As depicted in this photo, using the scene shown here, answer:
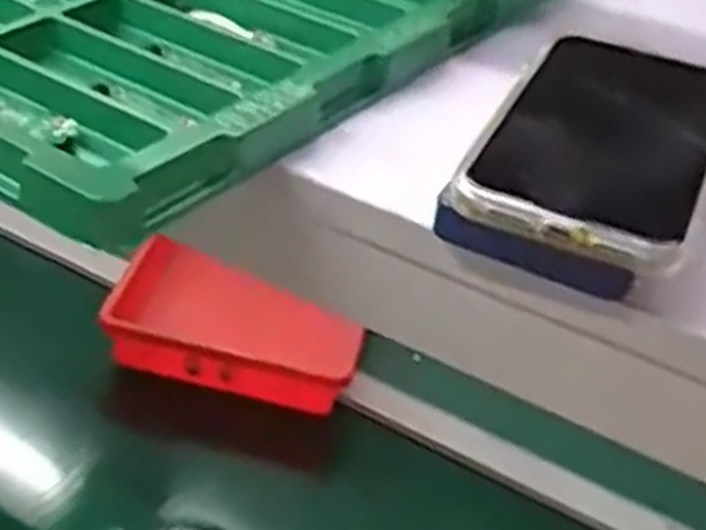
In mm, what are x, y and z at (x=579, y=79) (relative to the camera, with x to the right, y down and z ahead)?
(88, -73, 435)

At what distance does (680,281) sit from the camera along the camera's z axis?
367 millimetres

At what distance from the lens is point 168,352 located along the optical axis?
35.85 inches

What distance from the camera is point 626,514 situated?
3.059ft

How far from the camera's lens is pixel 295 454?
3.325 feet

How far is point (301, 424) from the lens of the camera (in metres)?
0.999

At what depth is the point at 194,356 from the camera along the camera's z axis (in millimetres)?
916

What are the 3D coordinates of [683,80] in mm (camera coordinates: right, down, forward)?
(129, -73, 442)

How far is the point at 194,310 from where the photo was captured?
3.273 feet

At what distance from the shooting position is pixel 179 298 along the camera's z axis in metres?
0.995

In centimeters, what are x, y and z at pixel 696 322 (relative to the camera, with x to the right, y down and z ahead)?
(11.0, 2.0, 35.7)

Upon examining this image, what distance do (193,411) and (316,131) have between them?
596 millimetres

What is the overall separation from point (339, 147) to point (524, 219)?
10.0 cm

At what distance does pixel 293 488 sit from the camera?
3.739 ft
